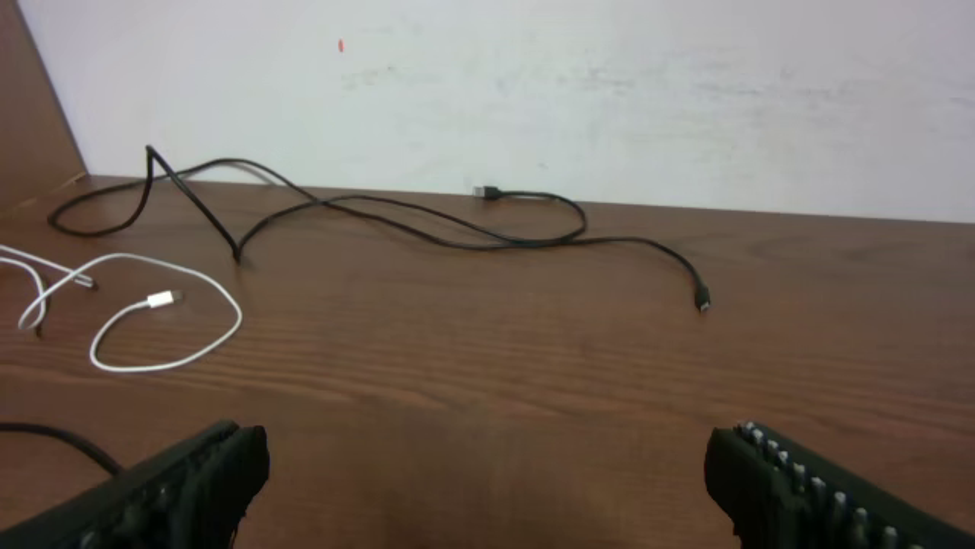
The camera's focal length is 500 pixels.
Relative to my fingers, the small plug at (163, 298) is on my left.
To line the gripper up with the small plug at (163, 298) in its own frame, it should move 27.0 cm left and 12.3 cm down.
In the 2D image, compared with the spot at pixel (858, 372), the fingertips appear lower.
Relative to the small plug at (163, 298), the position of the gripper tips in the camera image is lower.
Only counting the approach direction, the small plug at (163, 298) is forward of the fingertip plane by 28.3 cm.
